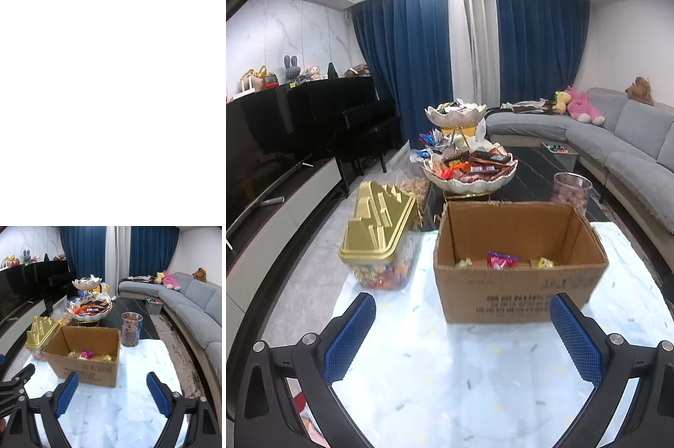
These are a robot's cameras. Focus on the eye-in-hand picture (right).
- The cardboard box at (521, 261) or point (583, 280), which one's closer?
- point (583, 280)
- At what distance from the camera does the pale cloth at (465, 372) appear?
- 26.6 cm
- What distance is point (611, 320) from the camera at?
- 27.9 cm
